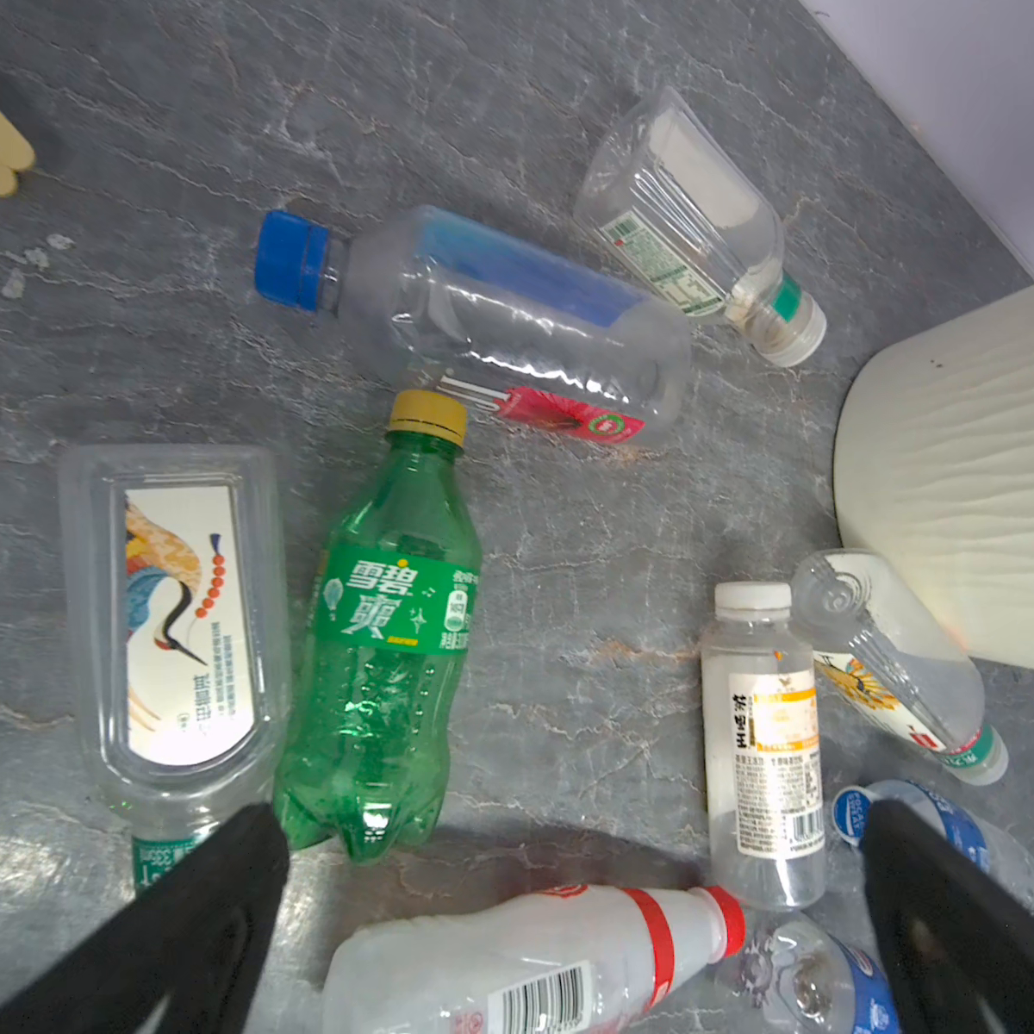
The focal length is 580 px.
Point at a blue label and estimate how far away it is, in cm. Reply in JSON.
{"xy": [465, 246], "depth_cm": 22.0}
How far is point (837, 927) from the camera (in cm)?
37.8
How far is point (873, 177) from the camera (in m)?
0.453
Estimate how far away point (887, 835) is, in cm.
8.7
